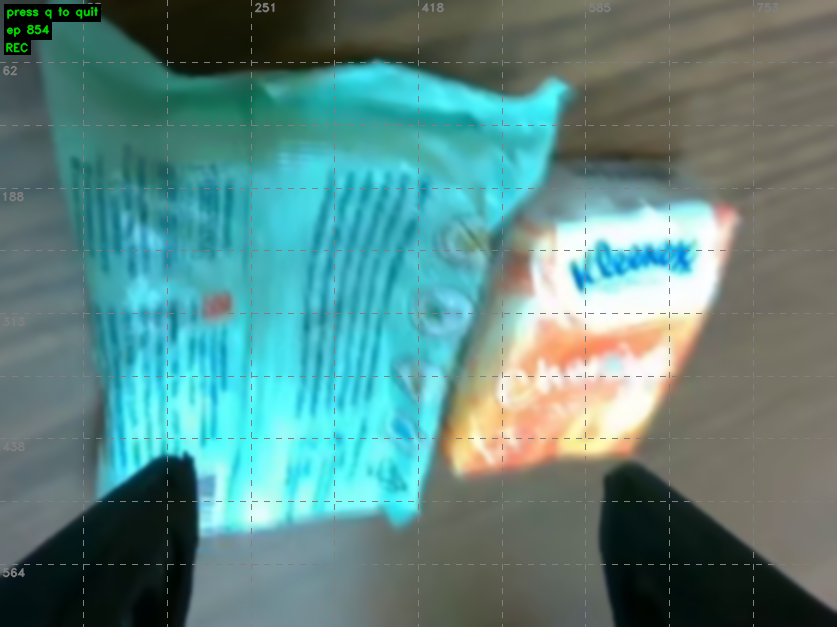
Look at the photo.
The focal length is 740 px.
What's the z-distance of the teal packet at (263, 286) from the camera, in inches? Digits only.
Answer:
4.9
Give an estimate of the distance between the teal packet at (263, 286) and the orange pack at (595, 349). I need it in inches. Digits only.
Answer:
2.9
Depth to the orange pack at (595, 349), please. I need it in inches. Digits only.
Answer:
6.2
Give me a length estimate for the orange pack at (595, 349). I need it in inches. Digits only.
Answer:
3.0
